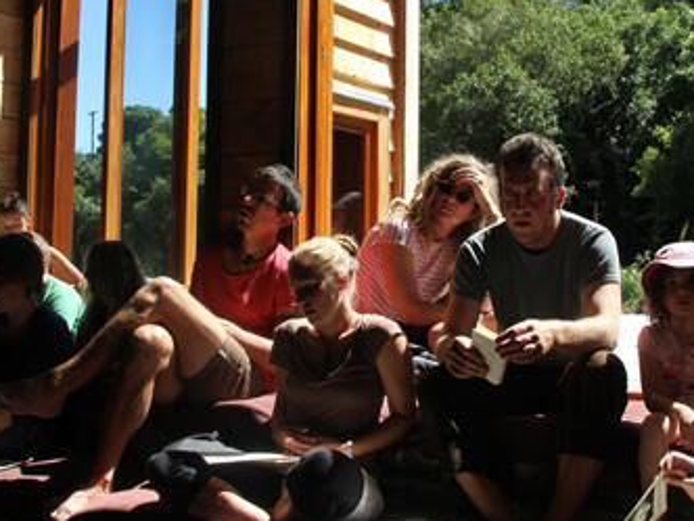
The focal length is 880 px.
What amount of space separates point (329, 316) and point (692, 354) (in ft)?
3.73

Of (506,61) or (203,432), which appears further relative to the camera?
(506,61)

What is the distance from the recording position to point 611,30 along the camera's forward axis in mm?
28514

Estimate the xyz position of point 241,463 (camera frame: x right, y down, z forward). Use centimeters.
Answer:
(-31, 61, 275)

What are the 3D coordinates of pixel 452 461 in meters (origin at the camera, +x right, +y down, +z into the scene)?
(0.31, 0.59, 2.57)

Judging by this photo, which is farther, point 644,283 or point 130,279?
point 130,279

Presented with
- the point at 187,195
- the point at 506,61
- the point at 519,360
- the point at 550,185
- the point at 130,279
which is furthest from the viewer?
the point at 506,61

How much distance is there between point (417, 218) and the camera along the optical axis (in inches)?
136

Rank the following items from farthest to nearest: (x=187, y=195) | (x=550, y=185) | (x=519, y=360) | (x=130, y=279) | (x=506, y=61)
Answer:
(x=506, y=61) > (x=187, y=195) > (x=130, y=279) > (x=550, y=185) > (x=519, y=360)

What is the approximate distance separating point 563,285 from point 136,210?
3.44 m

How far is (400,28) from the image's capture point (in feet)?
16.5

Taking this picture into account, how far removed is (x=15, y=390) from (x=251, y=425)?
2.71 feet

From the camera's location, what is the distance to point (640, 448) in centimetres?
237

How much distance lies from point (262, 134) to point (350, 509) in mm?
2016

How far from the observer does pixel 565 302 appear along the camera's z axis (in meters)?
2.78

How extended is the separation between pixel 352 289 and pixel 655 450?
111 cm

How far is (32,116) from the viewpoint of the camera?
219 inches

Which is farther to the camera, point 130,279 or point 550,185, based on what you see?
point 130,279

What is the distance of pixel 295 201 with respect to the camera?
3609 mm

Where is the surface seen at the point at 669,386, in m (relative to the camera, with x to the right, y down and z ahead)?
(0.97, 0.38, 2.57)

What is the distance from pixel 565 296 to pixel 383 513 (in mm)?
879

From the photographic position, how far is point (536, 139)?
2760mm

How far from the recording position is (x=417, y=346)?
3.31 metres
